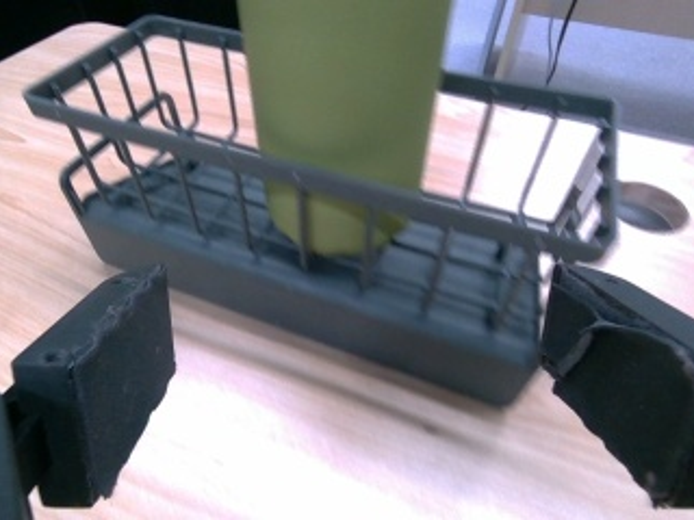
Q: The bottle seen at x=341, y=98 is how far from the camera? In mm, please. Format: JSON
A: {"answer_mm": 150}
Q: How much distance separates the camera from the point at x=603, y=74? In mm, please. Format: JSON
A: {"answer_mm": 1171}
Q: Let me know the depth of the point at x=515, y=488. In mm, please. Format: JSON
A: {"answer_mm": 190}
